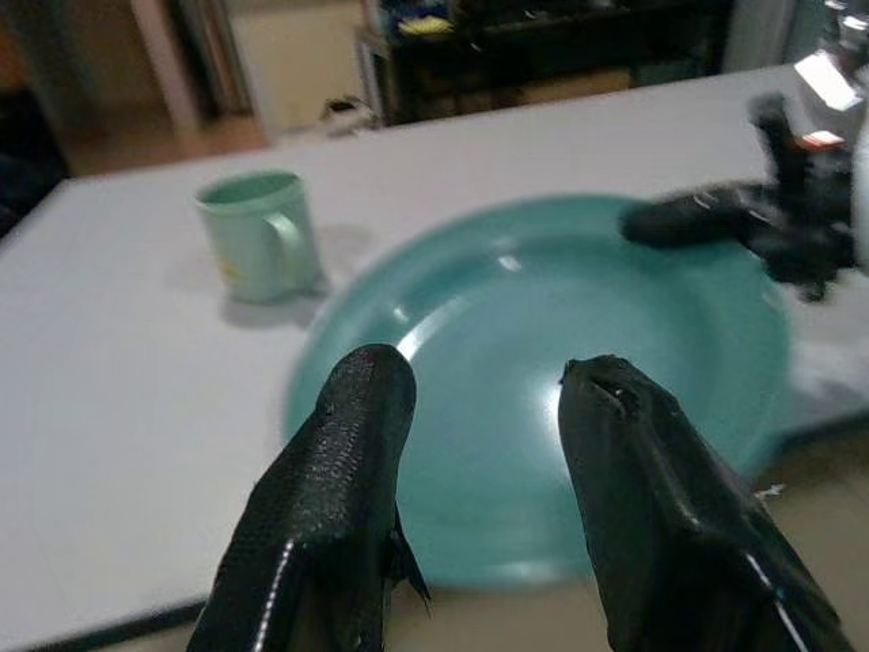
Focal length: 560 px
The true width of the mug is seven centimetres.
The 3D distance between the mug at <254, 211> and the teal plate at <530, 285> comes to twenty centimetres.
